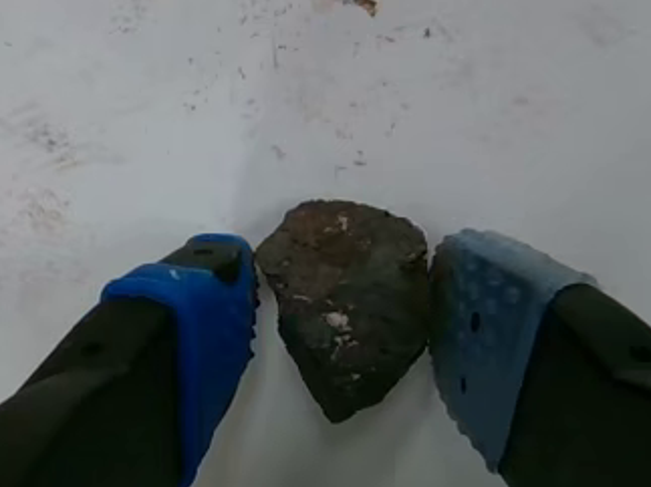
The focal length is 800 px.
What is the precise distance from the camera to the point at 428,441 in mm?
125

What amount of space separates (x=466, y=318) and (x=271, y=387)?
32 mm

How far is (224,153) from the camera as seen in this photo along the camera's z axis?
11.5 centimetres

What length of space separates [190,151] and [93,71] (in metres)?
0.02

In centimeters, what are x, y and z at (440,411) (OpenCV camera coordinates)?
(1.8, 2.6, 12.4)

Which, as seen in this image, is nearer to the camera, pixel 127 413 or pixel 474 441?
pixel 127 413

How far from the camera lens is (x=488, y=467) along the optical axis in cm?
12.1

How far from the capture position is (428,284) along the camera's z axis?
0.11 meters

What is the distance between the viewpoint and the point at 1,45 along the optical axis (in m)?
0.11

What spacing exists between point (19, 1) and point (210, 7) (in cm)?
2.8

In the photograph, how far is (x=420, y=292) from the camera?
10.8 cm

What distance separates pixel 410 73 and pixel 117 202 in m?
0.05

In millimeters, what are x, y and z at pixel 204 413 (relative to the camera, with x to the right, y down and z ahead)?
(-19, 26, 121)

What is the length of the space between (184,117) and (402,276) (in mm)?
39

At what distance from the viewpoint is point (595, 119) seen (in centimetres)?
11.2

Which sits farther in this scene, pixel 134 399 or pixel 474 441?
pixel 474 441

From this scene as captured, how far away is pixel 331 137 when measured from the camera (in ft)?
0.37

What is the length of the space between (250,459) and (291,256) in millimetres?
39

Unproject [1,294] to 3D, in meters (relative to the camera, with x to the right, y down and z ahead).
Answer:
(-0.051, 0.008, 0.122)

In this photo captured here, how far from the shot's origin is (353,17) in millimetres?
109
